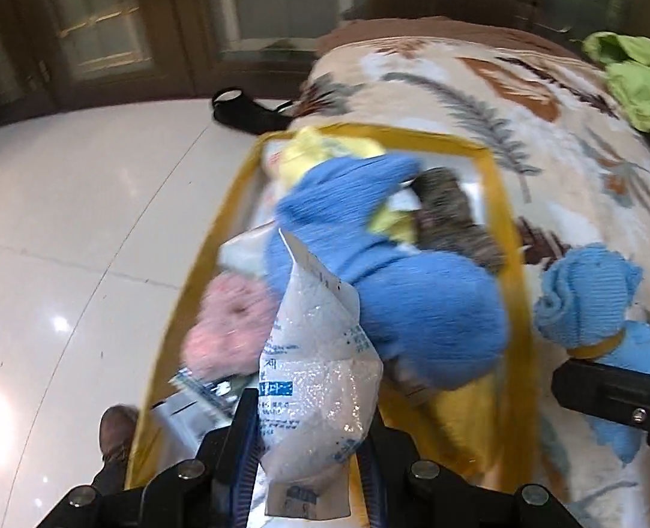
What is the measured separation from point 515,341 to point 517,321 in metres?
0.011

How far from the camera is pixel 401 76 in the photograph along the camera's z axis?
1.320 feet

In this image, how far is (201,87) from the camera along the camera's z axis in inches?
47.17

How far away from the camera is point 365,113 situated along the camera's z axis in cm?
35.7

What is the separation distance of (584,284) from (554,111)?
394mm

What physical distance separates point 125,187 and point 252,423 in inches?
41.25

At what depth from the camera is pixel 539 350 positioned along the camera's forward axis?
210 millimetres

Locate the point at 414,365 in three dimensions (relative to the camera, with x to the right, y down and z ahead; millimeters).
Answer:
(35, 38, 135)

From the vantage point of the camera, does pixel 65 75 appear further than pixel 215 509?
Yes

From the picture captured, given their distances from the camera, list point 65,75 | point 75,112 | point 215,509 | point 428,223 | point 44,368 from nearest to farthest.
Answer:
point 215,509
point 428,223
point 44,368
point 65,75
point 75,112

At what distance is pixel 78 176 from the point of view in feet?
3.288

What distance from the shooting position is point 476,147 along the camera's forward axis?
25.5 centimetres

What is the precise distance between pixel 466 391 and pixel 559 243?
0.175m

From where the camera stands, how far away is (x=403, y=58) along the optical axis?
434mm

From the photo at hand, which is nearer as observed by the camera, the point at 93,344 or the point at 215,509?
the point at 215,509

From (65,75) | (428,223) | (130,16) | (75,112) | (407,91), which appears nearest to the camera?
(428,223)

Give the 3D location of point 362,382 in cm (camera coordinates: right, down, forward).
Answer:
(1.0, 3.1, 9.4)

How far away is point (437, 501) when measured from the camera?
0.060 metres

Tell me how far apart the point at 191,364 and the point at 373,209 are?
11.8 cm

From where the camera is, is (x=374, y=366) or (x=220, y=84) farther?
(x=220, y=84)

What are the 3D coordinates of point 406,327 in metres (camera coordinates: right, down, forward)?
(0.030, 0.023, 0.132)

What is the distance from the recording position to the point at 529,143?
336 mm

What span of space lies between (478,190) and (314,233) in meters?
0.165
